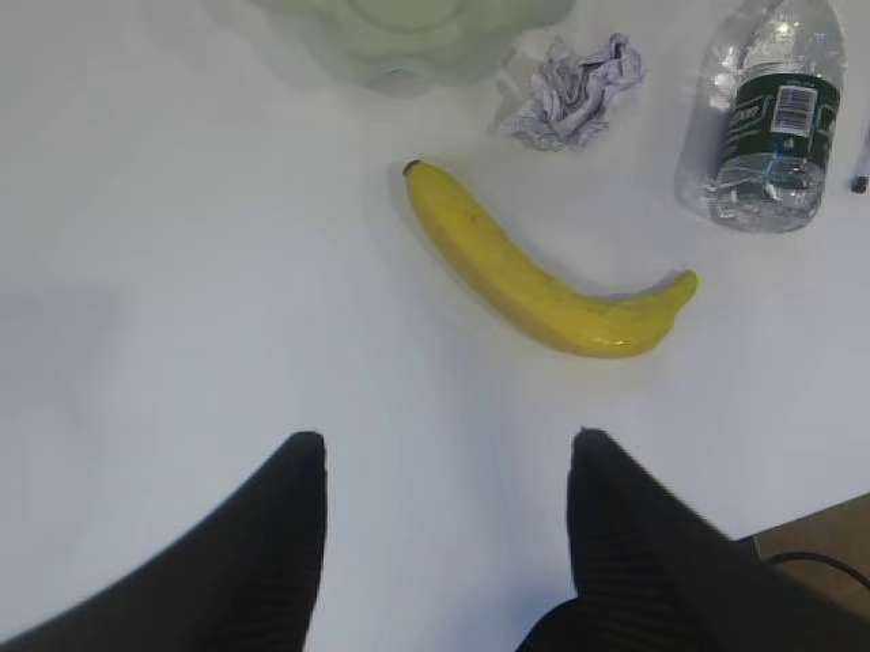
Depth-wise, along the approach, the yellow banana lies in front of the fingers by 274 mm.
The TCP must translate sideways to align with the yellow banana, by 56 mm right.
